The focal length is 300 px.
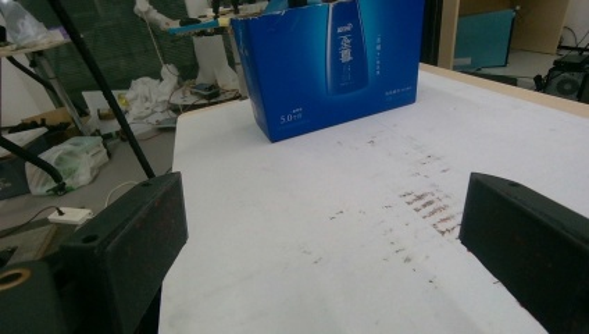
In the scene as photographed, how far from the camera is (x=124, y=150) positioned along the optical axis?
2321 millimetres

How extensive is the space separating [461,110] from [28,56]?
2.707 metres

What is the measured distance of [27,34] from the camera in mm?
1789

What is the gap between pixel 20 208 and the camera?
1.776 meters

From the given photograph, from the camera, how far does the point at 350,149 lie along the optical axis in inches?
15.16

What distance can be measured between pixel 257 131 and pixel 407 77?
24.5 cm

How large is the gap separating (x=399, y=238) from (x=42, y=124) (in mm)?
3047

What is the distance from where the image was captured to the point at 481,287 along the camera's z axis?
199mm

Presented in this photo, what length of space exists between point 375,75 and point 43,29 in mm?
2284

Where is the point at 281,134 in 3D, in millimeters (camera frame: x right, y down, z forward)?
(-18, -46, 431)

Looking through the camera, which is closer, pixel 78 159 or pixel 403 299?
pixel 403 299

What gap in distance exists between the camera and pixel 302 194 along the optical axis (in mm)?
319

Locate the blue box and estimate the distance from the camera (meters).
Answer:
[334,66], 0.410 meters

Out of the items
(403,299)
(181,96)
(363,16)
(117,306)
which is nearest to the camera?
(117,306)

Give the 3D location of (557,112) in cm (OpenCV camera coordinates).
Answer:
(34.7, -7.2, 39.4)

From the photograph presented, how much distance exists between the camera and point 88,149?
6.733 ft

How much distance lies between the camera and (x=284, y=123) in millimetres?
426

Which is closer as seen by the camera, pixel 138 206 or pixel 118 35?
pixel 138 206
